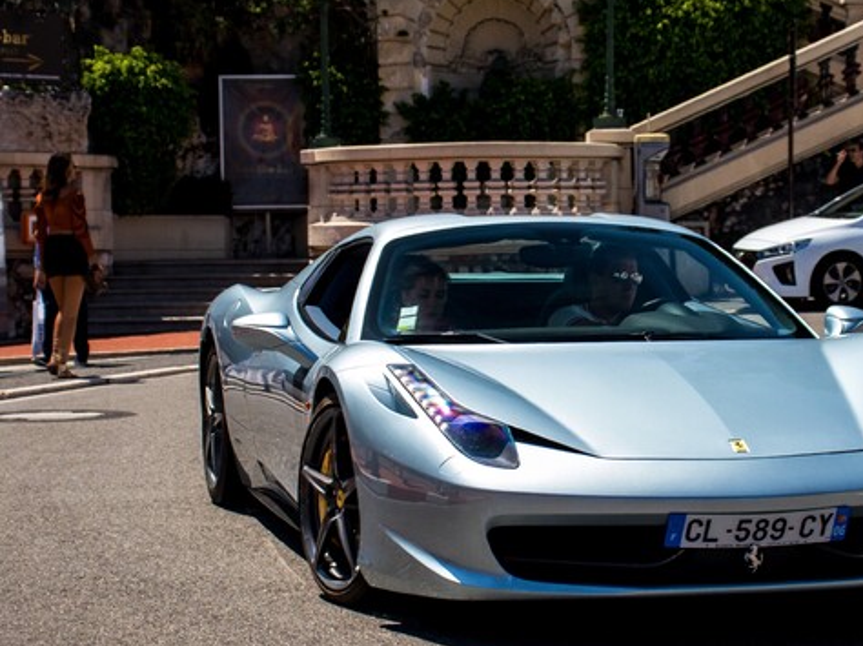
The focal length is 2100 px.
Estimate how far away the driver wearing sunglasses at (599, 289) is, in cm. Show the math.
Edge pixels: (625, 247), (570, 327)
Actual size ≈ 34.6 cm
Size in the image = sqrt((625 - 570)^2 + (327 - 247)^2) = 97 px
Depth = focal length * actual size / size in the image = 2100 * 34.6 / 97 = 749.1 cm
